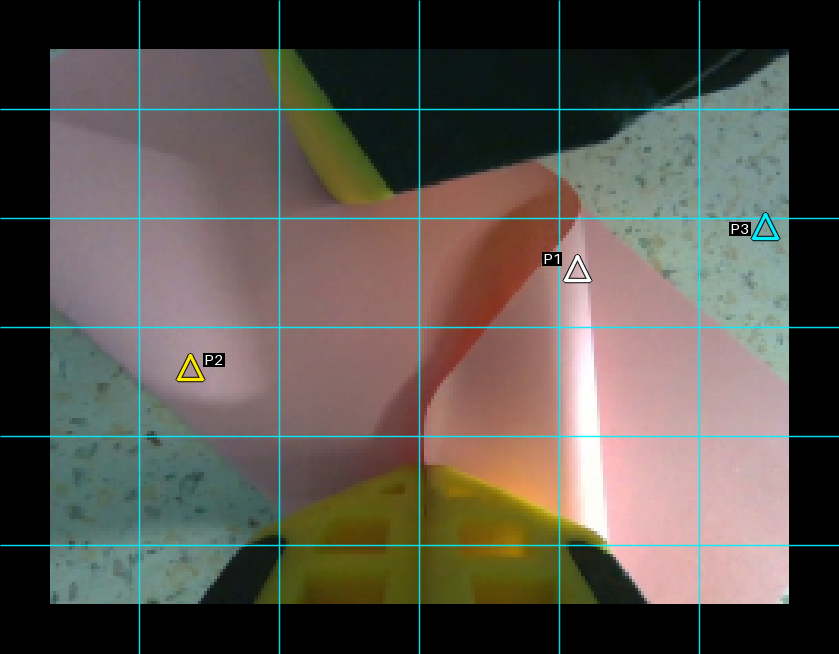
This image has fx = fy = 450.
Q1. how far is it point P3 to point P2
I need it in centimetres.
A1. Roughly 14.5cm.

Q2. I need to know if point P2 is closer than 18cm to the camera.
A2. yes

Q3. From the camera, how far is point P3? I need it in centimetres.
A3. 11.6cm from the camera.

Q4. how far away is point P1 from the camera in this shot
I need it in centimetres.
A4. Looks like 10.6cm.

